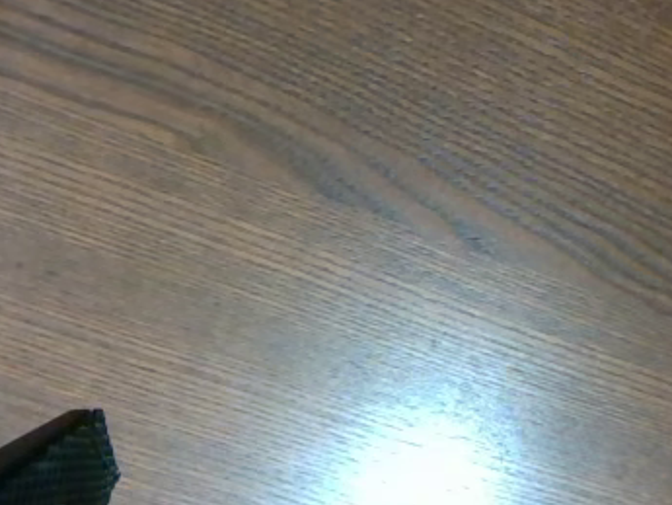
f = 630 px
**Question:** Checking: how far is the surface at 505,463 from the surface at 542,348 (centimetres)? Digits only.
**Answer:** 4.7

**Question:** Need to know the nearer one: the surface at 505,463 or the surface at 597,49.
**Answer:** surface at 597,49

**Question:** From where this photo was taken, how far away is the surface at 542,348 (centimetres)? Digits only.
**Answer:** 21.5

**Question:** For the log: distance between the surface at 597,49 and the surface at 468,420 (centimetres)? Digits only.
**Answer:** 13.3

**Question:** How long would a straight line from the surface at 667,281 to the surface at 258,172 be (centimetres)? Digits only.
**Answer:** 14.2

